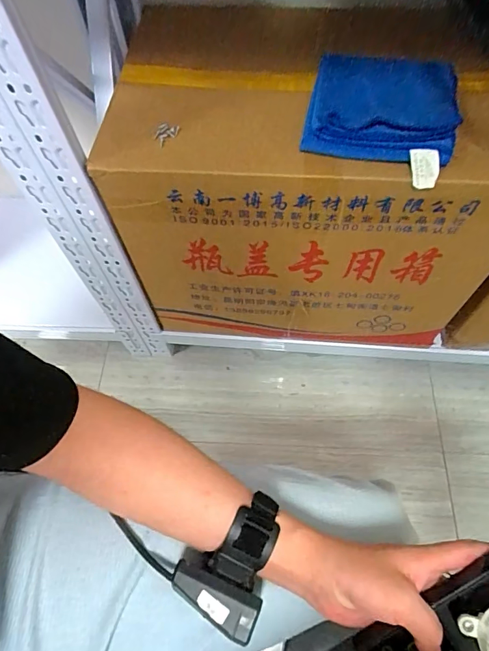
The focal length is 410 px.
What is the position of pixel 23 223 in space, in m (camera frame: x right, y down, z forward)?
(-0.690, -0.319, 1.285)

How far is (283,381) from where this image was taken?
39.57 inches

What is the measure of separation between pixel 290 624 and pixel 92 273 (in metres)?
0.606

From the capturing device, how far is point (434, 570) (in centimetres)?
30.1

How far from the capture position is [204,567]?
317 mm

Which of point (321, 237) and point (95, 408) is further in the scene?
point (321, 237)

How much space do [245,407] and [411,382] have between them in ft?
1.353

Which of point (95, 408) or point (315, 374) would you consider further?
point (315, 374)

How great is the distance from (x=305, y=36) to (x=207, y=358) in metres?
0.693

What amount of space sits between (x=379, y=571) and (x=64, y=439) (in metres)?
0.245

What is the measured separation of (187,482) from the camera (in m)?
0.321

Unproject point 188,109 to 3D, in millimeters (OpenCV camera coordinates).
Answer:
(-77, -299, 570)

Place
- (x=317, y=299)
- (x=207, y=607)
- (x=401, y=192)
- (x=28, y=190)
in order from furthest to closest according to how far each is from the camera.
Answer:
1. (x=317, y=299)
2. (x=28, y=190)
3. (x=401, y=192)
4. (x=207, y=607)

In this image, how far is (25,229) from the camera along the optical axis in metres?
1.298

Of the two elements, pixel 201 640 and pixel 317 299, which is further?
pixel 317 299

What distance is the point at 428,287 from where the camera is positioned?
67.6 cm

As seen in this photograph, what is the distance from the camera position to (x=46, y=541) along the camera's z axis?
13.61 inches

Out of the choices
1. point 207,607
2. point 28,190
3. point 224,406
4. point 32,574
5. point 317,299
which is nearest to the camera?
point 207,607

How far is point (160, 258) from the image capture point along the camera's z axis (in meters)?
0.680

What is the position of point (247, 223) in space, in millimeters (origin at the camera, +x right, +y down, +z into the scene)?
(4, -141, 573)

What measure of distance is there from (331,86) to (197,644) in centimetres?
61.5

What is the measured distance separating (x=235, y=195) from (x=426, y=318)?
1.472ft

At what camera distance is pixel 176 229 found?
1.986 feet
